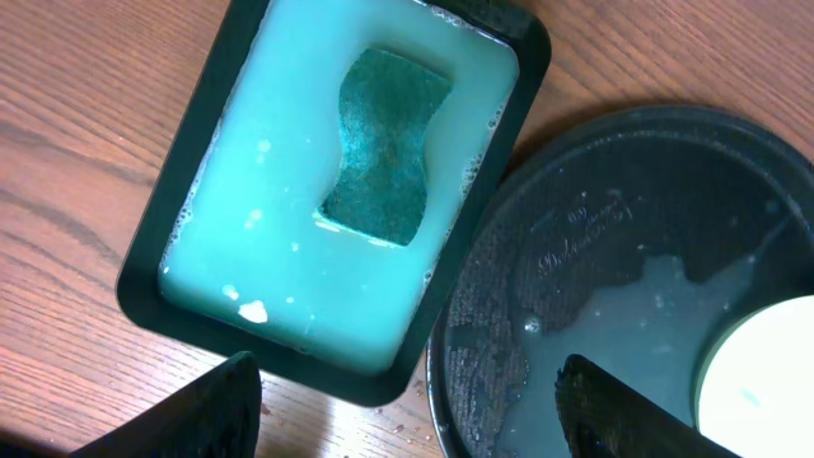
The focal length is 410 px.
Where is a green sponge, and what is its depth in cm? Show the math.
Pixel: (384, 146)
Edge pixels: (364, 232), (402, 57)
Size in pixels = √((402 − 364)² + (232 − 57)²) = 179 px
True size ≈ 11.4 cm
Depth = focal length × true size ÷ size in pixels = 410 × 11.4 ÷ 179 = 26.1 cm
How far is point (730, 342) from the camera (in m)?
0.329
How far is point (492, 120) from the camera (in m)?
0.295
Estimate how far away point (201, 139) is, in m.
0.269
